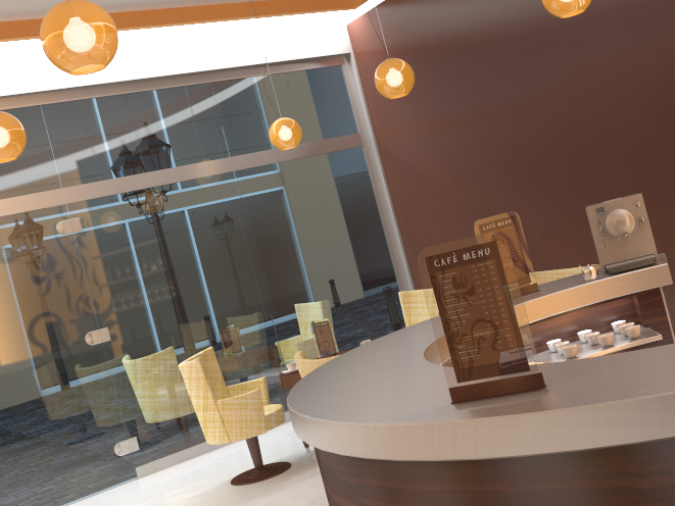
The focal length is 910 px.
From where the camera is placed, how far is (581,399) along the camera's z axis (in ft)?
6.72

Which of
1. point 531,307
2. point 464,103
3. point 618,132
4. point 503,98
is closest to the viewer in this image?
point 531,307

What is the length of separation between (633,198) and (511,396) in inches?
91.9

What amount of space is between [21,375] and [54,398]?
1.09 ft

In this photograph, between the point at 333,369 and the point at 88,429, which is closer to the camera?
the point at 333,369

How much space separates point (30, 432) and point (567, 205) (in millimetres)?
4844

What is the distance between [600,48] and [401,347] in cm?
380

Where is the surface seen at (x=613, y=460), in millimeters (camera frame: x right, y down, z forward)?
(620, 467, 2022)

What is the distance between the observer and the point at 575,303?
13.7 ft

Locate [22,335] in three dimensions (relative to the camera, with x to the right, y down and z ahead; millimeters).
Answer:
(-2637, 688, 7778)

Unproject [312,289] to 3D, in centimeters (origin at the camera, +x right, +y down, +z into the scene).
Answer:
(-24, 36, 918)

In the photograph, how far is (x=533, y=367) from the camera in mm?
2277

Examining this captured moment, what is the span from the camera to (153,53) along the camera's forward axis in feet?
28.0

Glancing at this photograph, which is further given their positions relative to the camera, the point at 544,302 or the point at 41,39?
the point at 544,302

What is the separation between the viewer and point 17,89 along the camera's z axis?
7.90m

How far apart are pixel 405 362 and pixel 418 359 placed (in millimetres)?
46

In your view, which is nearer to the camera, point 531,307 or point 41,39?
point 41,39

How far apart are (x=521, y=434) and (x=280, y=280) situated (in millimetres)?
7018

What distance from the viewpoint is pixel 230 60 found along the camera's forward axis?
8928 millimetres

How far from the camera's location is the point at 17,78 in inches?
311

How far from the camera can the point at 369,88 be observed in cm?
956

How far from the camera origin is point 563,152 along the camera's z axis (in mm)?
7281

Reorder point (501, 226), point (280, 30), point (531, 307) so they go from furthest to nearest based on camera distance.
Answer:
point (280, 30) → point (501, 226) → point (531, 307)
